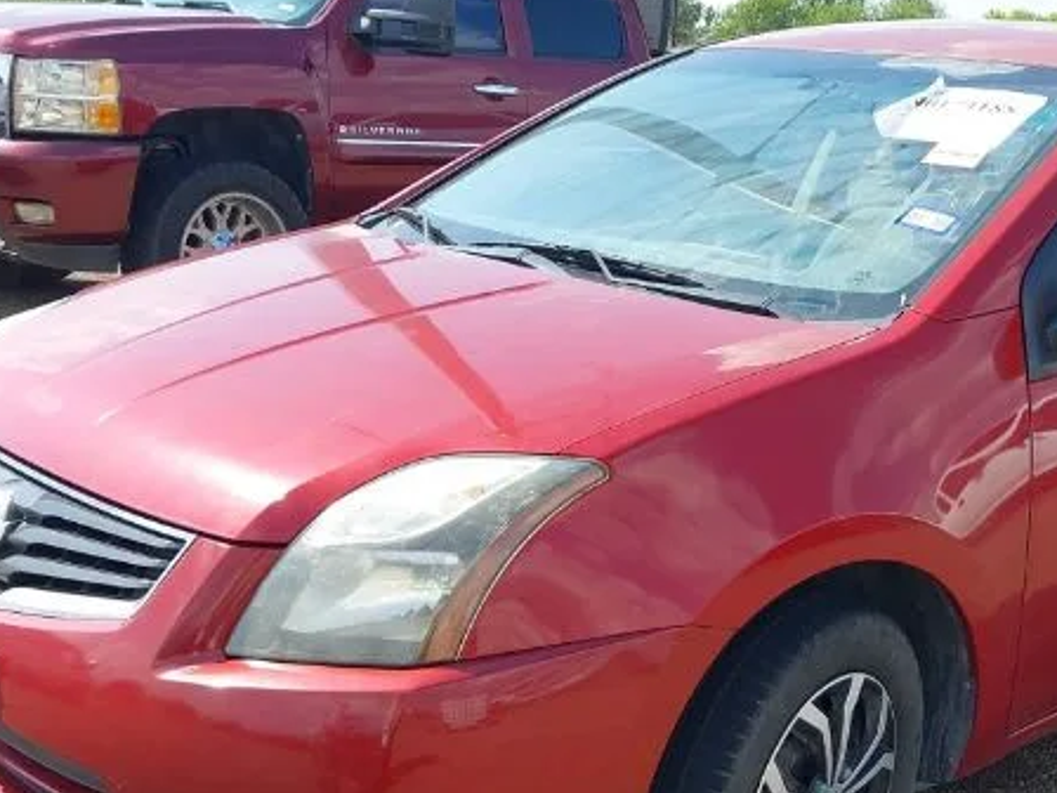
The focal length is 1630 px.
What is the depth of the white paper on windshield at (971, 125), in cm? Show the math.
Edges: (874, 124), (1046, 98)
Real size ≈ 36.0 cm
Apparent size = √((1046 − 874)² + (124 − 98)²) = 174 px
Distance from the camera = focal length × real size / apparent size = 1630 × 36.0 / 174 = 337.2 cm
